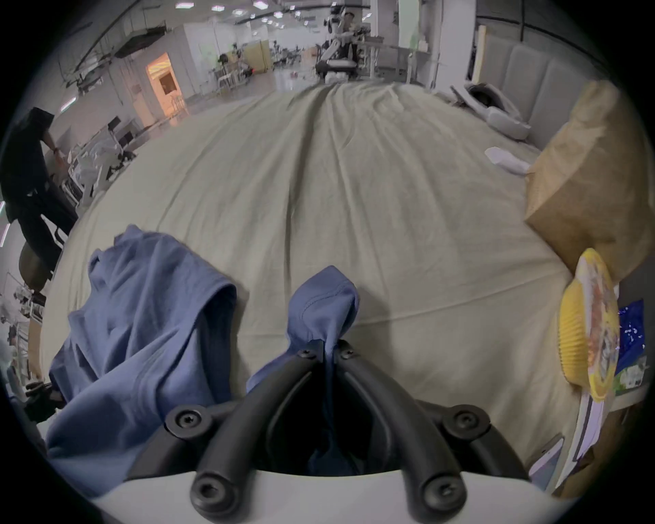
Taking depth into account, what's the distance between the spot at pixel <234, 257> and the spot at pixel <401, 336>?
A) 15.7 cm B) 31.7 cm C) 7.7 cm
A
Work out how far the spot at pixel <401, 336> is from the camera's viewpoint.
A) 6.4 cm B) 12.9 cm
B
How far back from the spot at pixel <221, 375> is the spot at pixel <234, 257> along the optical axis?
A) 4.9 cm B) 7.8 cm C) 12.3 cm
A
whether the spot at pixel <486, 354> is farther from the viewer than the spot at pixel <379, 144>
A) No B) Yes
A
